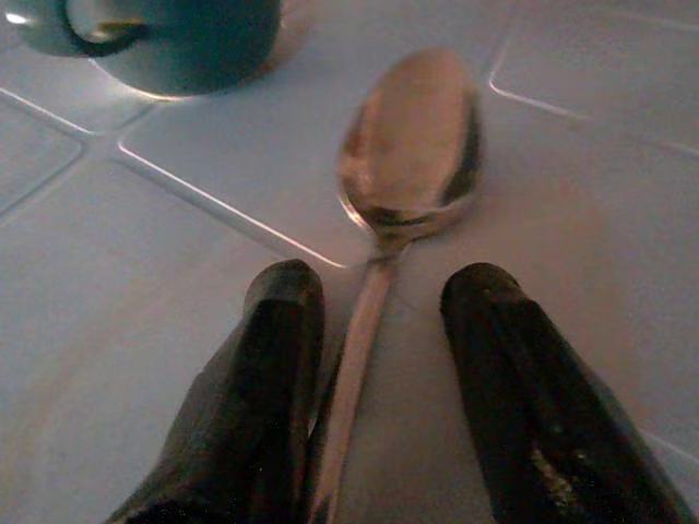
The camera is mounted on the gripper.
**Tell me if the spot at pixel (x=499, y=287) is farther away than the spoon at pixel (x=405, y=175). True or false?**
false

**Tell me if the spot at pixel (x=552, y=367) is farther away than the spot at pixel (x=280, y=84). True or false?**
false

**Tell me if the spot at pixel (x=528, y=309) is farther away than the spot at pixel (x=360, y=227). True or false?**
false

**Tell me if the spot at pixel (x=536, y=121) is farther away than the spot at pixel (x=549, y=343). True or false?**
true

